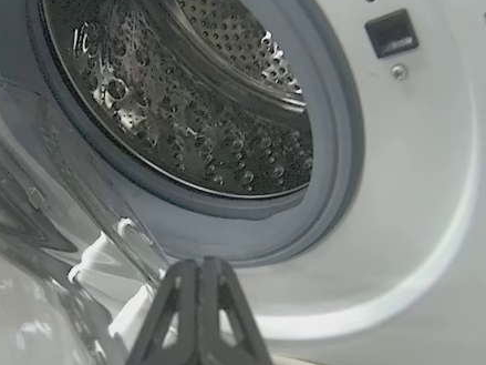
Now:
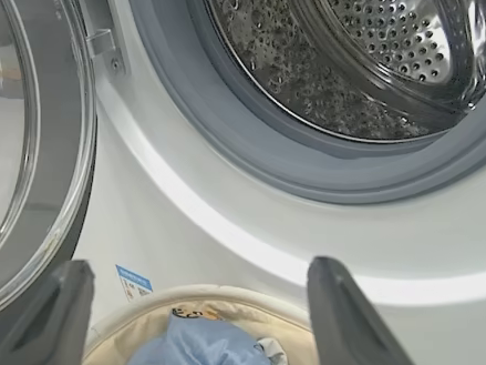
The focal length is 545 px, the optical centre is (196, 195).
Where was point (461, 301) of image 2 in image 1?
[391, 316]
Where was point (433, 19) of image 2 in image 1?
hidden
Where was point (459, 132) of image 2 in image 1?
[316, 190]
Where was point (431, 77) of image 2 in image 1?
hidden
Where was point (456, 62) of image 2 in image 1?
hidden
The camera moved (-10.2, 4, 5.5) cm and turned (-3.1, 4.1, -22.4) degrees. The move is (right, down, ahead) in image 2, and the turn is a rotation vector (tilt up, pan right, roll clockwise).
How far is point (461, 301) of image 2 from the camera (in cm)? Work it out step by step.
Same point in image 1: (391, 316)
Lens distortion: small
With the camera's turn undone = (391, 316) rotated by (3.1, -4.1, 22.4) degrees = (294, 339)
Disparity in x = 294 − 461 = -167 px
Pixels from centre = 294 − 196 = 98 px
Depth = (focal length × move right − pixels from centre × move ahead) ÷ disparity = (545 × (-10.2) − 98 × 5.5) ÷ (-167) = (-5559 − 539) ÷ (-167) = -6098 ÷ (-167) = 36.5 cm
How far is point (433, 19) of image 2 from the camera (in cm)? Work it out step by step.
Same point in image 1: hidden, so can't triangulate
Depth ≈ 64.7 cm
